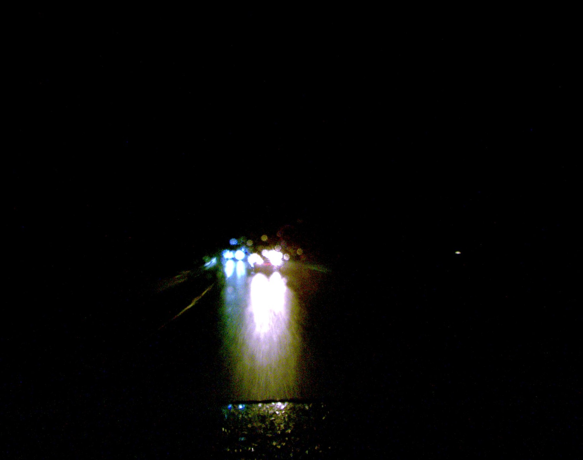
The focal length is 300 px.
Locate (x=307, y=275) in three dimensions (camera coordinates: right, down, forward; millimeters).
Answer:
(862, 2460, 15880)

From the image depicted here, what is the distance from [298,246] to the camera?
62.7 metres

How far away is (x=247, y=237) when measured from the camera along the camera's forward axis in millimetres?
61500

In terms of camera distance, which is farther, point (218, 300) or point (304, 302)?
point (218, 300)

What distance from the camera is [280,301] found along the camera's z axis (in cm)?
903

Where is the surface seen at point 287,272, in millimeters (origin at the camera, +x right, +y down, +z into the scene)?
(-220, 2586, 17799)

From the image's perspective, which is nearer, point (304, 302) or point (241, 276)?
point (304, 302)

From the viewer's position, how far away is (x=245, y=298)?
9.85m

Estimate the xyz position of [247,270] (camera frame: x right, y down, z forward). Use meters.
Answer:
(-3.27, 2.96, 21.65)

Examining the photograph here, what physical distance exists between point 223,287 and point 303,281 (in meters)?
3.64

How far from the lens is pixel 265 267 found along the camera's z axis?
19537mm

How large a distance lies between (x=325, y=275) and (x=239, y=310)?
8.42 metres

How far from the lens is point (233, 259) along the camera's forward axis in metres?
39.0

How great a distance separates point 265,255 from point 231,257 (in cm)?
1770

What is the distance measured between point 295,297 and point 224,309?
101 inches

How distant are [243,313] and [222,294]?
3524mm

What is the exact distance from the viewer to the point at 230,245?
67488mm

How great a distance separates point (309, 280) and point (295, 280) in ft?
2.29

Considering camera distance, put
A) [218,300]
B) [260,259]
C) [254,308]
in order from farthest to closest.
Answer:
1. [260,259]
2. [218,300]
3. [254,308]

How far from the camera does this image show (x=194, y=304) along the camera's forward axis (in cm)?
880

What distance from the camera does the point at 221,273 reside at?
18865 millimetres

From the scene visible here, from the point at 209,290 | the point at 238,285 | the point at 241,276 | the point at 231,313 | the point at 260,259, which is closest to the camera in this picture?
the point at 231,313
